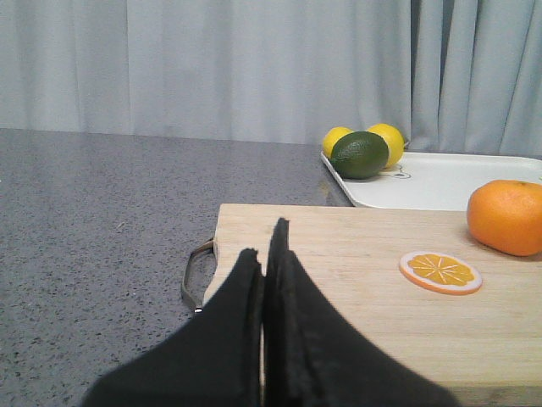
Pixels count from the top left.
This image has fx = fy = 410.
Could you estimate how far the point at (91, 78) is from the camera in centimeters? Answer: 71.3 centimetres
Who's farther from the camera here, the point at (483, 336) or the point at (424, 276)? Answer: The point at (424, 276)
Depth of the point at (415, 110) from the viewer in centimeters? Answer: 77.6 centimetres
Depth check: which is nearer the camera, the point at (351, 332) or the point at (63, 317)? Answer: The point at (351, 332)
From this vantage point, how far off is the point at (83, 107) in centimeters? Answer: 72.8 centimetres
